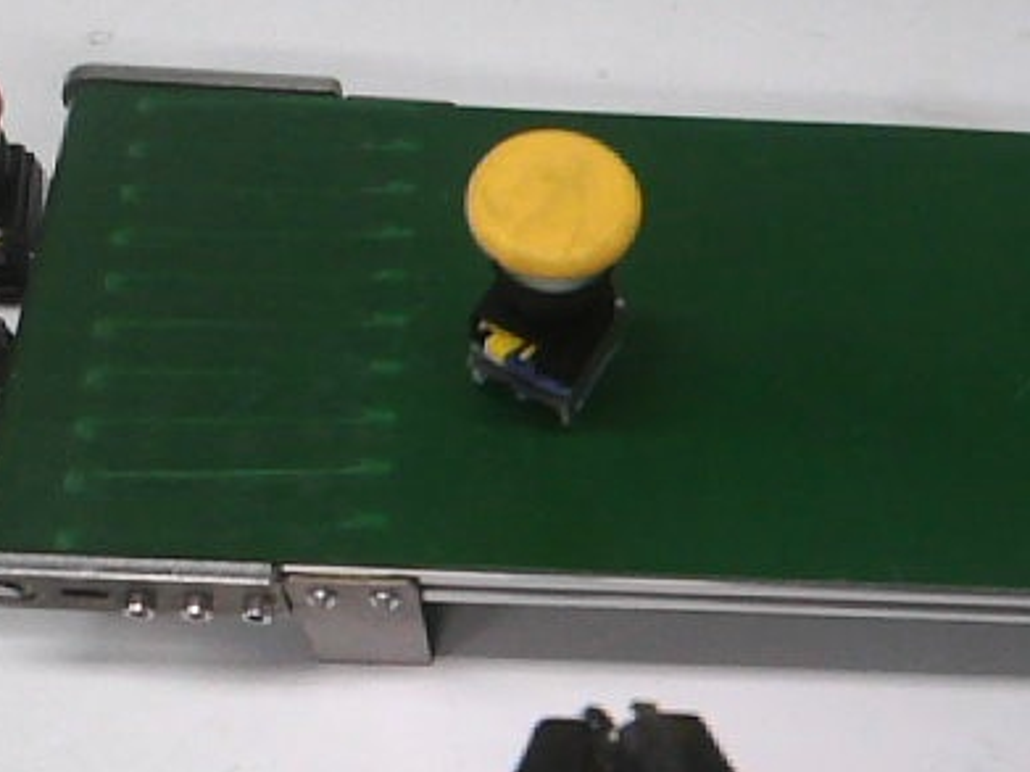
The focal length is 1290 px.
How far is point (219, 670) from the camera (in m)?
0.378
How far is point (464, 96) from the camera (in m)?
0.467
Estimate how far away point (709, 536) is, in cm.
32.9
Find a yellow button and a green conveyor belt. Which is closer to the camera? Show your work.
Yellow button: at (551, 193), depth ≈ 28.9 cm
Green conveyor belt: at (949, 359), depth ≈ 35.5 cm
Compare the depths: 28.9 < 35.5
Answer: yellow button
